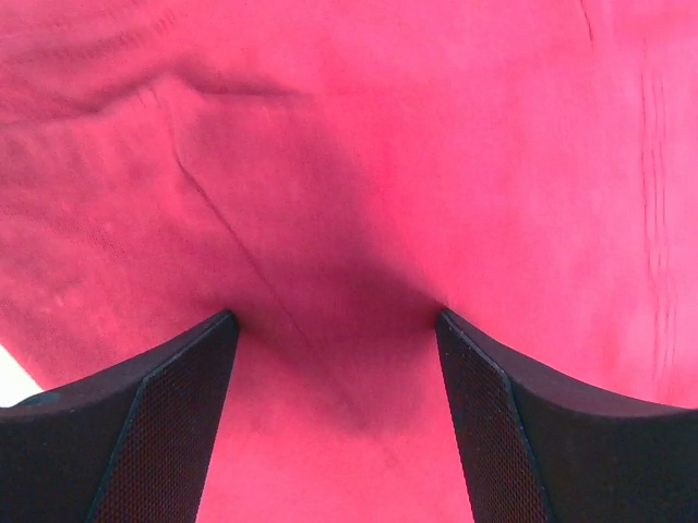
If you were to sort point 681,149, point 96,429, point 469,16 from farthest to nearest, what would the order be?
point 681,149
point 469,16
point 96,429

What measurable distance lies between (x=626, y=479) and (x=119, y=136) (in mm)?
144

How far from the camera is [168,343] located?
0.11 m

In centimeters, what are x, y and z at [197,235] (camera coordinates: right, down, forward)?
(-4.9, -1.0, 13.6)

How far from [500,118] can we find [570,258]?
5.8cm

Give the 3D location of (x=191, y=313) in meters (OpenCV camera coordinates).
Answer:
(-0.055, 0.016, 0.146)

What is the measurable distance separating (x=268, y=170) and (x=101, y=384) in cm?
7.6

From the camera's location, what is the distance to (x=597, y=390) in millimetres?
78

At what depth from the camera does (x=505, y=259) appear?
0.497ft

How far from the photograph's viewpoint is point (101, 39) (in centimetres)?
12.1

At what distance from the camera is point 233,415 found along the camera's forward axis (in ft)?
0.52

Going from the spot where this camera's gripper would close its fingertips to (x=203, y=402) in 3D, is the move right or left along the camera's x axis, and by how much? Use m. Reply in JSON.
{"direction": "left", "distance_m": 0.035}

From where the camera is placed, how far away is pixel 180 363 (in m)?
0.10

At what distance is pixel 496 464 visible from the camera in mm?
90

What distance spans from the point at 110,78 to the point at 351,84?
0.233 ft

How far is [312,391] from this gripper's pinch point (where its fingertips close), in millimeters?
33

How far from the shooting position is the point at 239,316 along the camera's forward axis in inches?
5.83

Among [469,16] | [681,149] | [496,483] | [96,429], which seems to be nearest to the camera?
[96,429]

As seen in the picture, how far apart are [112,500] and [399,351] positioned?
0.337 ft

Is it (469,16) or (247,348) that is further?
(247,348)

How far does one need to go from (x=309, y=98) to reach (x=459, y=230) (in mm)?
65

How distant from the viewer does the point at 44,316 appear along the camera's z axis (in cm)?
14.0

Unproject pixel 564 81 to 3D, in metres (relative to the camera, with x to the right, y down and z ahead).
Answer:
(0.070, -0.062, 0.140)

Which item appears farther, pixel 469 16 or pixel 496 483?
pixel 469 16

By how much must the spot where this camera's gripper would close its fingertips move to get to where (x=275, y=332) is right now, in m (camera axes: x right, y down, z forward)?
(-0.021, 0.007, 0.001)

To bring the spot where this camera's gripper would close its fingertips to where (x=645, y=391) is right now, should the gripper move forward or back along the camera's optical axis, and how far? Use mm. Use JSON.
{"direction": "forward", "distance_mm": 27}
